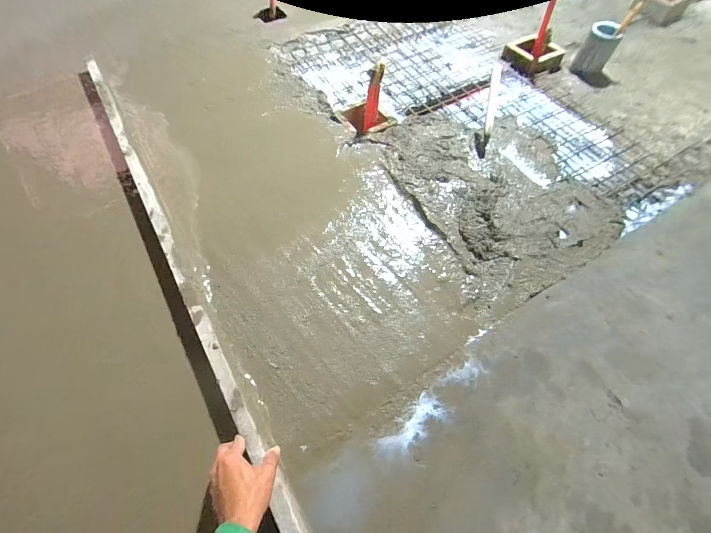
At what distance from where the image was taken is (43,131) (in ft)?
3.02

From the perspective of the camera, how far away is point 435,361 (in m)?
0.64

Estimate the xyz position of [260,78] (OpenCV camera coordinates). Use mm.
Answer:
(-321, -630, 1093)

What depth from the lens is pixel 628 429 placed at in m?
0.58

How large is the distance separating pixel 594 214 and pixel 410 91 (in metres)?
0.69

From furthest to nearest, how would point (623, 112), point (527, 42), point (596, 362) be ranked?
point (527, 42)
point (623, 112)
point (596, 362)

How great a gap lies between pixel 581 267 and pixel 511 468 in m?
0.45

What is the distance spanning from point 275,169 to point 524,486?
34.92 inches

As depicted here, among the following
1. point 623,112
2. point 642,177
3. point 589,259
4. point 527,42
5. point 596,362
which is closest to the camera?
point 596,362

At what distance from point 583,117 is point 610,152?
0.17 metres

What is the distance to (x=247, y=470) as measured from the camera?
44.8 cm

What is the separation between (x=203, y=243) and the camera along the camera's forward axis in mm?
756

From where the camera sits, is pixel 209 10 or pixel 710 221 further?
pixel 209 10

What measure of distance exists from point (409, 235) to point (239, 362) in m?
0.47

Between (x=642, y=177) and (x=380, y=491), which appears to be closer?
(x=380, y=491)

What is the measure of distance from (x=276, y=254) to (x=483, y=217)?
0.50m

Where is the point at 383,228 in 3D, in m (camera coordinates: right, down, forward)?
(0.067, -0.091, 0.789)

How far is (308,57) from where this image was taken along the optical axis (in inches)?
47.16

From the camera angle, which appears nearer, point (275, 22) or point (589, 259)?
point (589, 259)

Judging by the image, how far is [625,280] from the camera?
2.445 feet

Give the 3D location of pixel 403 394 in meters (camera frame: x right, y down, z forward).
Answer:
(0.090, 0.240, 0.605)

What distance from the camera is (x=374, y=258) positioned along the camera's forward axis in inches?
29.55

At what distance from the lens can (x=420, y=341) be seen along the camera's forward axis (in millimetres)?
654
